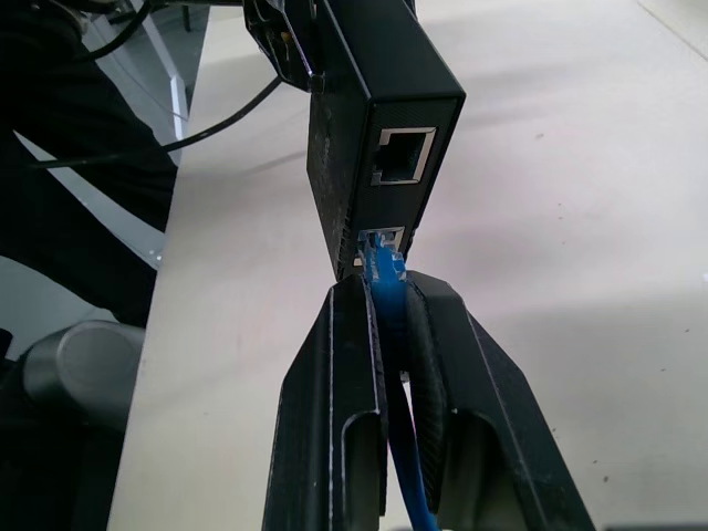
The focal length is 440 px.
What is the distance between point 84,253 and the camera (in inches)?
32.86

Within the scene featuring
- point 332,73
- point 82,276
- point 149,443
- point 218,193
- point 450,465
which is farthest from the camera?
point 82,276

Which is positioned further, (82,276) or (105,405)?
(82,276)

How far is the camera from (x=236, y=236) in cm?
27.9

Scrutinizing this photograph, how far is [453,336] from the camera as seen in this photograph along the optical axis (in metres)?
0.069

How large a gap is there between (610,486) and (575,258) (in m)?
0.105

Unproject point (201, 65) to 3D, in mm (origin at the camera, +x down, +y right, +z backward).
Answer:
(-187, -137, -406)

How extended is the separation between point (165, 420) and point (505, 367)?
0.192 m

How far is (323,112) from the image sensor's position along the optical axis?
0.333 feet

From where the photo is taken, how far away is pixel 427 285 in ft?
0.278

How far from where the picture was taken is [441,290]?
8.2 centimetres

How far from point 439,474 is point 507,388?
0.052ft

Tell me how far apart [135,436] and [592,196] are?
0.878 feet

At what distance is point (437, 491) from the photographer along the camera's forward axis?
0.065 meters

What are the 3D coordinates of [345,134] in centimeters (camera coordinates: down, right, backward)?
(-2.6, -0.1, -8.7)

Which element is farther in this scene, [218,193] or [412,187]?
[218,193]

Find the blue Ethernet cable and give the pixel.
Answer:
[384,266]

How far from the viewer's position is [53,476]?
30.0 cm

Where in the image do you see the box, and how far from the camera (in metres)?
(377, 122), 0.076 metres
